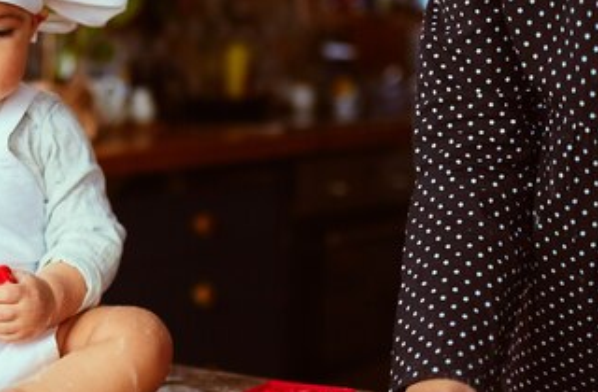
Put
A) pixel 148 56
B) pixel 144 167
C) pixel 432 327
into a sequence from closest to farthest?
pixel 432 327 < pixel 144 167 < pixel 148 56

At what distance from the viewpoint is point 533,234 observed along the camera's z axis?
123cm

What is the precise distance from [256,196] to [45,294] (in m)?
2.05

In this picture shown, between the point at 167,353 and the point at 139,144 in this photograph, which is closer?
the point at 167,353

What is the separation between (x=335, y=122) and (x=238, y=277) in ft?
2.23

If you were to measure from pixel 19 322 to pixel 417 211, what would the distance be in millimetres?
390

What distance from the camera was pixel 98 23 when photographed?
4.61 ft

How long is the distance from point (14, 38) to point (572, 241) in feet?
1.95

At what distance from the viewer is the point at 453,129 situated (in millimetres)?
1187

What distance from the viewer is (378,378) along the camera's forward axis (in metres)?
3.81

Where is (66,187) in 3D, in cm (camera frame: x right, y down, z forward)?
(-25, -1, 134)

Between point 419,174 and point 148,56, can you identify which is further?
point 148,56

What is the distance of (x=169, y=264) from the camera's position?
3.01 m

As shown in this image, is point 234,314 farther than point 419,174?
Yes

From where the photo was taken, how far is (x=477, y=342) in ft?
3.56

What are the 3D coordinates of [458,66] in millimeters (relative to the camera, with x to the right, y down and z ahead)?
(146, -119, 1195)

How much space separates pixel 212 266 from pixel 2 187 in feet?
6.10

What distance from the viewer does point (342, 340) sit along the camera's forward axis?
11.9 ft

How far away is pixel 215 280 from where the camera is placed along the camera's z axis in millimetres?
3171

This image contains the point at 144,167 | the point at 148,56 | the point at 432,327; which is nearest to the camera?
the point at 432,327

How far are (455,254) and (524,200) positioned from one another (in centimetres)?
12

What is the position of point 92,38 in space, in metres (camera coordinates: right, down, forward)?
(-0.51, -0.39, 3.12)

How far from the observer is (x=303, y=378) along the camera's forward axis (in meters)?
3.50
